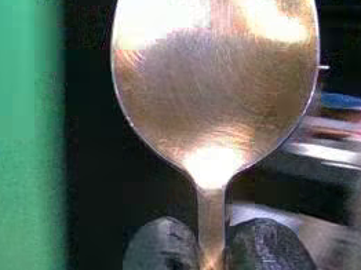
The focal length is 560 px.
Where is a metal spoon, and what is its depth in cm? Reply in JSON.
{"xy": [215, 59], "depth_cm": 11.7}
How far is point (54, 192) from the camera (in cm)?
22.8
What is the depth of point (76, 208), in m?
0.25
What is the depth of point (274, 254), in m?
0.08
